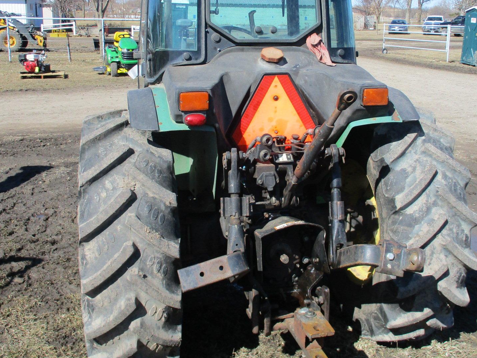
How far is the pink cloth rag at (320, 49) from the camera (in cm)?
351.8
